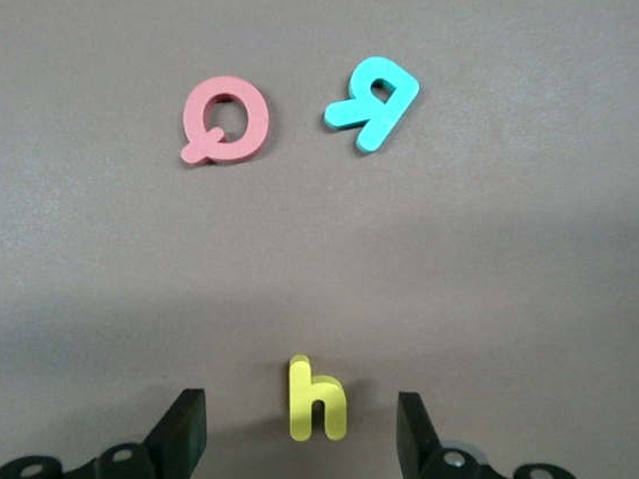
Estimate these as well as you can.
Q: Find the depth of the surface at 243,392.
A: 183mm
Q: Tell me how far into the scene the surface at 301,32 sits, measured from the camera.
A: 180mm
Q: Tell me the distance between the camera and the surface at 373,238.
A: 184mm
Q: Report the point-to-point distance between the surface at 333,131 and the surface at 156,402.
A: 133mm
